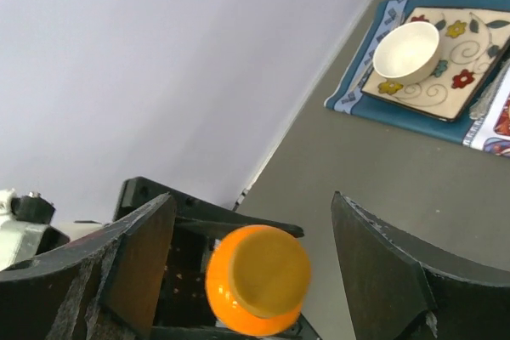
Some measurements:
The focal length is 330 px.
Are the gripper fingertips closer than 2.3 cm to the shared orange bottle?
Nope.
